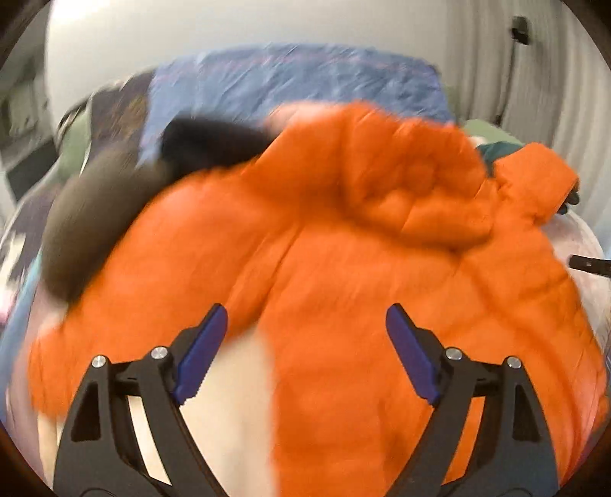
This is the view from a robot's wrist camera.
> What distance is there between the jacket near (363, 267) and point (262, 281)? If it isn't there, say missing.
About 91 mm
